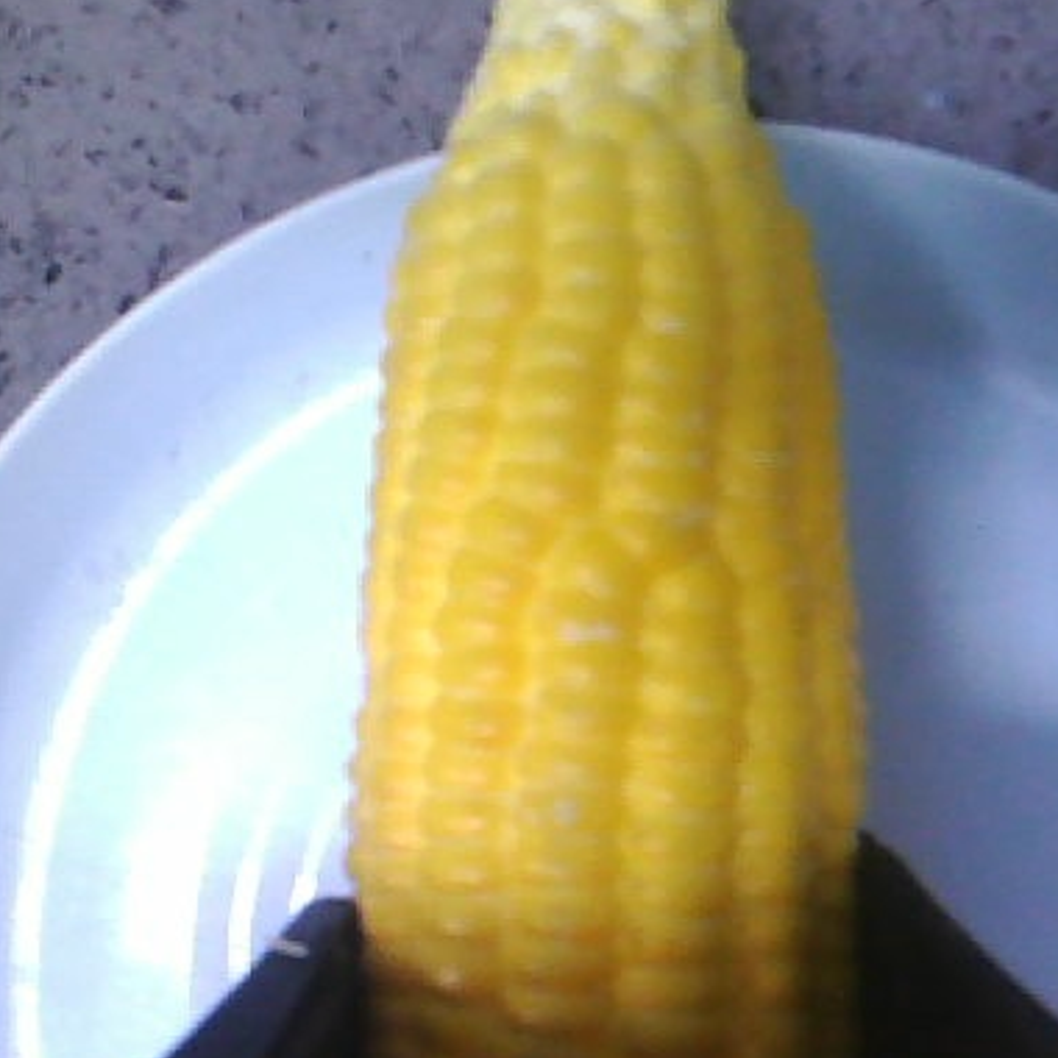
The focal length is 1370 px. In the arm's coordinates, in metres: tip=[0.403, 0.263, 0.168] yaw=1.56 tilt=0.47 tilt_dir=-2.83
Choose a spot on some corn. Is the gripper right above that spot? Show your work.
Corn: at (608, 769)
Going straight down, the gripper lands at: (624, 995)
Offset right in the picture ≈ 0.002 m
Offset up in the picture ≈ 0.019 m
Picture right, in the arm's axes = (cos(yaw), sin(yaw)) = (cos(1.56), sin(1.56)) = (0.011, 1.000)
Picture up, in the arm's axes = (-sin(yaw), cos(yaw)) = (-1.000, 0.011)
Move = offset right × picture right + offset up × picture up = 0.002 × (0.011, 1.000) + 0.019 × (-1.000, 0.011) = (-0.019, 0.002) m
Goal = tip + move = (0.403, 0.263) + (-0.019, 0.002) = (0.384, 0.265) m
Distance to move = √((-0.019)² + 0.002²) = 0.019 m
Lined up (within 0.02 m)? 0.019 < 0.02, so yes
